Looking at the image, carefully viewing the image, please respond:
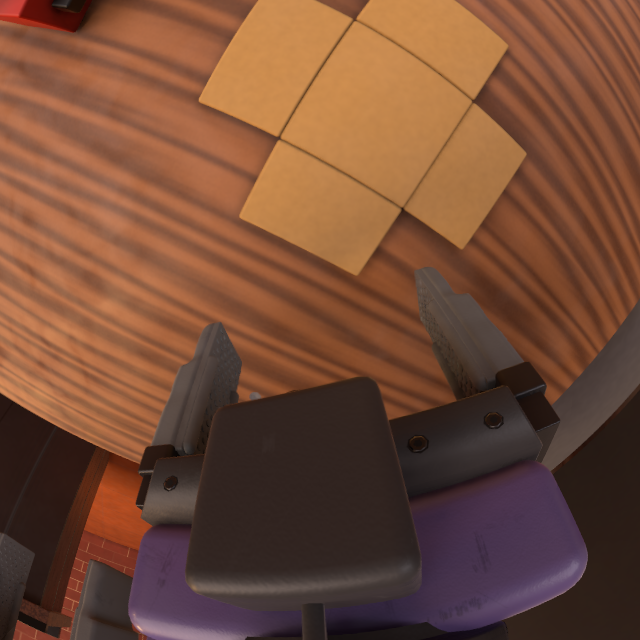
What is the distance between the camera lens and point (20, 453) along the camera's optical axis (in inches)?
34.11

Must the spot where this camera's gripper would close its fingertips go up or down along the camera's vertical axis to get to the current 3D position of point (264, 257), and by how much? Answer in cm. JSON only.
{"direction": "up", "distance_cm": 3.7}

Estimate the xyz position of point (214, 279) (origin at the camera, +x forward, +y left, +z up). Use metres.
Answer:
(0.198, 0.067, 0.026)

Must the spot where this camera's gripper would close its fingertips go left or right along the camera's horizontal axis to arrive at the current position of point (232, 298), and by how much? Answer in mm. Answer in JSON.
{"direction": "left", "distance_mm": 58}

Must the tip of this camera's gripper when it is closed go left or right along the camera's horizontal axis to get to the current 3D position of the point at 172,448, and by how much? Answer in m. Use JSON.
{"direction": "left", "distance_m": 0.048}

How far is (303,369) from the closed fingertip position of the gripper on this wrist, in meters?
0.09

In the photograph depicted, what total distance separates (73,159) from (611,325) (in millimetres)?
480

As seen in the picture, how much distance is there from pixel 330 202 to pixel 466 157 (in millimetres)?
85

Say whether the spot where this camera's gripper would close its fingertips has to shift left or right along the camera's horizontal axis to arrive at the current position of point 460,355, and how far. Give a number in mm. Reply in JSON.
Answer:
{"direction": "right", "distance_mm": 44}

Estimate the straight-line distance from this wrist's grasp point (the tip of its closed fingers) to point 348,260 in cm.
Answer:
5.1

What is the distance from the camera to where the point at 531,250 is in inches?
7.85

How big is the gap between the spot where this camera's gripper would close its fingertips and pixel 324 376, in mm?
98

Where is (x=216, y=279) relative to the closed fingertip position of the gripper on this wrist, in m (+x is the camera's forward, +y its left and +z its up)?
(0.040, 0.066, 0.025)

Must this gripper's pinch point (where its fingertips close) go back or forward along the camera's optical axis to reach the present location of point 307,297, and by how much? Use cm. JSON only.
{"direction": "forward", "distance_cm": 5.1}

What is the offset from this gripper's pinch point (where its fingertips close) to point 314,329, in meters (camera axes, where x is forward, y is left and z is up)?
(0.065, 0.005, -0.007)

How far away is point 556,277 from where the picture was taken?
0.21 m

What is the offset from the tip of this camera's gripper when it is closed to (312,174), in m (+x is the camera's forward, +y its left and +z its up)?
(0.005, 0.005, 0.078)

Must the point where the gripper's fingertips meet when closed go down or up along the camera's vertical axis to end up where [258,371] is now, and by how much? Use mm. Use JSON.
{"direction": "down", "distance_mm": 39}

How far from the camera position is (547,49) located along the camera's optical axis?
0.400 feet

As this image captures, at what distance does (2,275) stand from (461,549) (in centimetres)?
32.4
